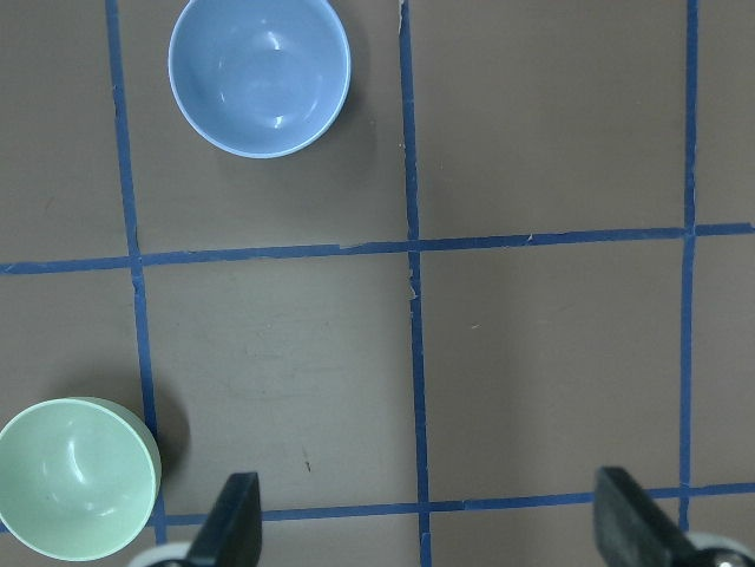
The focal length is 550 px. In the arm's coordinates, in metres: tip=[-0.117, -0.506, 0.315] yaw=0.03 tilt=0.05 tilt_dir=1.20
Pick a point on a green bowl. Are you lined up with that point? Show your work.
Green bowl: pixel (79, 457)
Where the gripper would land: (390, 327)
Error right in the image ≈ -0.276 m
Error up in the image ≈ -0.109 m
Image right, in the arm's axes = (cos(yaw), sin(yaw)) = (cos(0.03), sin(0.03)) = (1.000, 0.030)
Image up, in the arm's axes = (-sin(yaw), cos(yaw)) = (-0.030, 1.000)
Move = error right × image right + error up × image up = -0.276 × (1.000, 0.030) + (-0.109) × (-0.030, 1.000) = (-0.273, -0.117) m
Target = tip + move = (-0.117, -0.506) + (-0.273, -0.117) = (-0.390, -0.623) m
Distance to move = √((-0.273)² + (-0.117)²) = 0.297 m
Lined up (within 0.02 m)? 0.297 ≥ 0.02, so no
